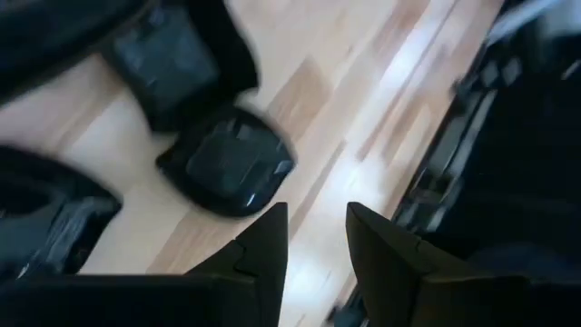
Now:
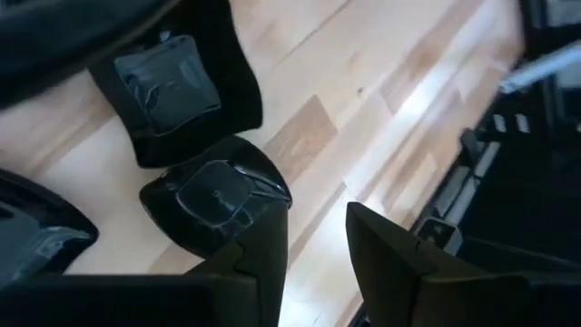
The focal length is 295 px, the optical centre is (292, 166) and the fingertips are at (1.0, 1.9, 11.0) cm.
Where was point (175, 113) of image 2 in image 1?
[178, 86]
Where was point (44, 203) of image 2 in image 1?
[70, 183]
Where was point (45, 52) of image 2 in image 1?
[44, 43]
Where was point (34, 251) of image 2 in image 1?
[66, 225]
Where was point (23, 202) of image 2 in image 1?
[51, 182]
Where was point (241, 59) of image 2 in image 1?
[231, 28]
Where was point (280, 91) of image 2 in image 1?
[275, 53]
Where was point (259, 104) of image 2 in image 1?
[253, 71]
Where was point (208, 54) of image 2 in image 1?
[201, 23]
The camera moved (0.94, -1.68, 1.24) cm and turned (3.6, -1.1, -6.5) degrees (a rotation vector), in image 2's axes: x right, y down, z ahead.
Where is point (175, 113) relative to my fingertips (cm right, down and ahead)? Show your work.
In image 1: (178, 86)
Lens distortion: small
With the camera's turn undone = (178, 86) rotated by (-3.6, 1.1, 6.5) degrees = (195, 94)
Disparity in x = 195 − 175 = 20 px
Pixels from centre = 195 − 292 = -97 px
Depth = (focal length × move right − pixels from centre × move ahead) ÷ disparity = (295 × 0.94 − (-97) × 1.24) ÷ 20 = (277.3 − (-120.28)) ÷ 20 = 397.58 ÷ 20 = 19.9 cm
Right of the camera = (x − centre x) × depth ÷ focal length = (175 − 292) × 19.9 ÷ 295 = -7.9 cm
Down from the camera = (y − centre y) × depth ÷ focal length = (113 − 166) × 19.9 ÷ 295 = -3.6 cm
Offset = (right, down, depth) − fingertips = (-7.9, -3.6, 19.9) − (1.0, 1.9, 11.0) = (-8.9, -5.5, 8.9) cm
Is that point where the fingertips would close? no
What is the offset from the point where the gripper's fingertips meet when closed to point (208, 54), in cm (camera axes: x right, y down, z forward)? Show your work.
In image 1: (201, 23)
Lens distortion: small
With the camera's turn undone = (201, 23) rotated by (-3.6, 1.1, 6.5) degrees = (225, 37)
Disparity in x = 225 − 208 = 17 px
Pixels from centre = 225 − 292 = -67 px
Depth = (focal length × move right − pixels from centre × move ahead) ÷ disparity = (295 × 0.94 − (-67) × 1.24) ÷ 17 = (277.3 − (-83.08)) ÷ 17 = 360.38 ÷ 17 = 21.2 cm
Right of the camera = (x − centre x) × depth ÷ focal length = (208 − 292) × 21.2 ÷ 295 = -6.0 cm
Down from the camera = (y − centre y) × depth ÷ focal length = (54 − 166) × 21.2 ÷ 295 = -8.0 cm
Offset = (right, down, depth) − fingertips = (-6.0, -8.0, 21.2) − (1.0, 1.9, 11.0) = (-7.0, -9.9, 10.2) cm
Is that point where the fingertips would close? no
